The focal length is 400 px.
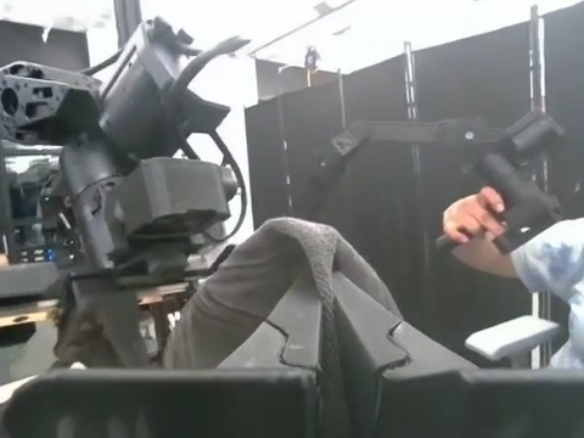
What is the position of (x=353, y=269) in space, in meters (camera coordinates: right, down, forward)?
(0.017, 0.014, 0.109)

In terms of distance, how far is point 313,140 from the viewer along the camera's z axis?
253.7cm

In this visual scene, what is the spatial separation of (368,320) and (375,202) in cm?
225.6

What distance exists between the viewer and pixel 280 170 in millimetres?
2831

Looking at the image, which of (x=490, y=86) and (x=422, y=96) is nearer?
(x=490, y=86)

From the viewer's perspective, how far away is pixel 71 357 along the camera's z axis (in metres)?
0.22

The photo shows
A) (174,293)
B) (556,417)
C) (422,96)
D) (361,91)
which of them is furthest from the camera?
(361,91)

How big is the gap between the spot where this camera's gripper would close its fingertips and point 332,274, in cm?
0.8

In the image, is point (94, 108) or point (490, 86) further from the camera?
point (490, 86)

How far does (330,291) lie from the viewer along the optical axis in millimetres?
91

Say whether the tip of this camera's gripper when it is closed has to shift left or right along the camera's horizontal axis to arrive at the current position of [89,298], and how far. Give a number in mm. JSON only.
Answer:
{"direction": "left", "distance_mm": 117}

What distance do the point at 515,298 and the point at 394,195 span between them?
77.2 cm

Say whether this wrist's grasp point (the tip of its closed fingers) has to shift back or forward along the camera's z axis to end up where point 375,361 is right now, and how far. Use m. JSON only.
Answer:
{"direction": "back", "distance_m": 0.047}

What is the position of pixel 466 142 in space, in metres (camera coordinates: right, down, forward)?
(0.263, -0.114, 0.595)

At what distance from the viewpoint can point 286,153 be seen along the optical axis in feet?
9.04

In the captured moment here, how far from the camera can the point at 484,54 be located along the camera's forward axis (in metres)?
1.69

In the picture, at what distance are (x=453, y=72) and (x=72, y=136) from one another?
6.122 feet

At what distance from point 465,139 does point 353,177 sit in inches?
70.07

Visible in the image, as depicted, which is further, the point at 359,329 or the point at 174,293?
the point at 174,293

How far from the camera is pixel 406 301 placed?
2261mm

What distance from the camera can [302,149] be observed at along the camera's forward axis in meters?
2.63

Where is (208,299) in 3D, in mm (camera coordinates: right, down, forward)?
(-32, 31, 149)

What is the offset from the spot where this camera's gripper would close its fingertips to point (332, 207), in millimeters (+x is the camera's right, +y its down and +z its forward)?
(252, -94, 2430)

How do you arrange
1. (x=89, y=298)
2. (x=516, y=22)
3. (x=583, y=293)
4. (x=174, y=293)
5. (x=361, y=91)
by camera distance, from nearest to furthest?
(x=89, y=298), (x=174, y=293), (x=583, y=293), (x=516, y=22), (x=361, y=91)

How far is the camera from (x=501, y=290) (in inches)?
72.50

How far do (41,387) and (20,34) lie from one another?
453.0cm
